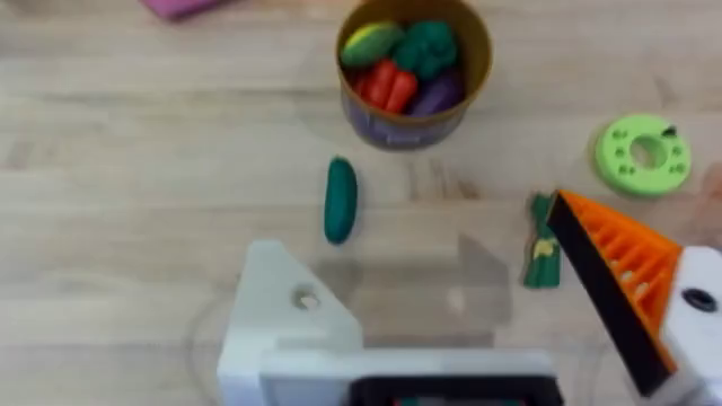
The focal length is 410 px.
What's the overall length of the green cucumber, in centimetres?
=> About 8.8 centimetres.
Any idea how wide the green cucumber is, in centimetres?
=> About 3.3 centimetres.
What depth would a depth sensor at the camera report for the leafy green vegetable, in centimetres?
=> About 40.1 centimetres.
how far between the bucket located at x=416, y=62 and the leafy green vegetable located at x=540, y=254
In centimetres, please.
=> About 22.3 centimetres.
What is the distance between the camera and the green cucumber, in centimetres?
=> About 40.7 centimetres.
